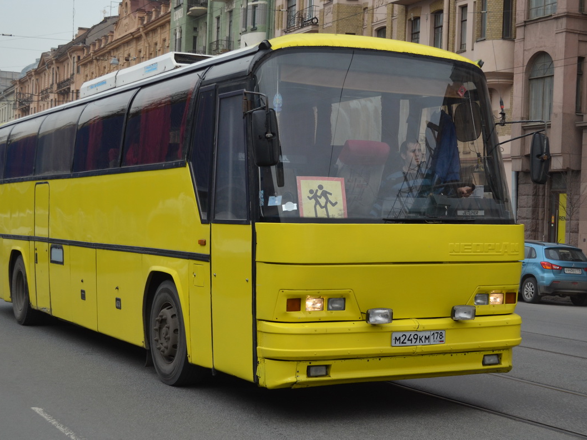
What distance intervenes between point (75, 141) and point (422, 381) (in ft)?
17.9

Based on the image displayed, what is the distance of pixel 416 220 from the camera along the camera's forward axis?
7.09m

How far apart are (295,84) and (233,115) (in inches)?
29.7

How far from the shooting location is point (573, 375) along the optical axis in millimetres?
9541

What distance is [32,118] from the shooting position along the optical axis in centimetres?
1386

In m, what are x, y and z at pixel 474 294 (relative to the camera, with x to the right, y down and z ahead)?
(1.49, 0.61, 7.41)

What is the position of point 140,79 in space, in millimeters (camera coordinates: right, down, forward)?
(-1766, -1625, 10395)

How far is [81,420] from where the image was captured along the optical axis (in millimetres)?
7087

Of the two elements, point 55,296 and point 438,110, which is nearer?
point 438,110

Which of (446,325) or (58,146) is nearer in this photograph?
(446,325)

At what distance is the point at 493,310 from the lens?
7.51 meters

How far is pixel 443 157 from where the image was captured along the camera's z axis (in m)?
7.37

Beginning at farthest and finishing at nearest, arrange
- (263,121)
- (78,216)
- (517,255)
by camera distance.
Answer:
1. (78,216)
2. (517,255)
3. (263,121)

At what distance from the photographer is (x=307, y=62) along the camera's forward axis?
714cm

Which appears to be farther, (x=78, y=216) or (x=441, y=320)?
(x=78, y=216)

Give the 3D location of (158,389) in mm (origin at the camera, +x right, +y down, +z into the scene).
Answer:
(-1261, 1588, 8401)

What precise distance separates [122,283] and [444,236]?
4.03m

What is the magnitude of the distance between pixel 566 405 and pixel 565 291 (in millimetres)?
14585

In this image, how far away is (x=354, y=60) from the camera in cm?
735

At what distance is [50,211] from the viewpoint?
1228 centimetres

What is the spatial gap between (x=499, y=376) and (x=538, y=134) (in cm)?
274

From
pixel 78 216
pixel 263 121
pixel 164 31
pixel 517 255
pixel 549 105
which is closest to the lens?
pixel 263 121

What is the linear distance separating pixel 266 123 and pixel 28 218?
780 cm
